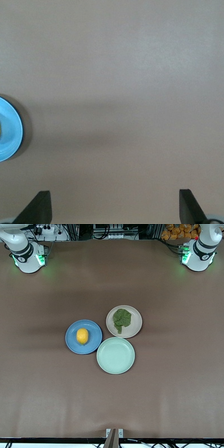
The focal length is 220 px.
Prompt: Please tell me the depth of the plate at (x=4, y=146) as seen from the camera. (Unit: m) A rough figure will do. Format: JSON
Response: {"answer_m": 0.64}

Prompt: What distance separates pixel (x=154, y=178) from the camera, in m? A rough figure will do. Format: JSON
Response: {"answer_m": 0.64}

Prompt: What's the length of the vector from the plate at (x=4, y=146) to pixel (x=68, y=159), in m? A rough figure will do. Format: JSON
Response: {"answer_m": 0.18}

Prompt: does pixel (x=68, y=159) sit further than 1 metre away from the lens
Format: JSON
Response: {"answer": false}

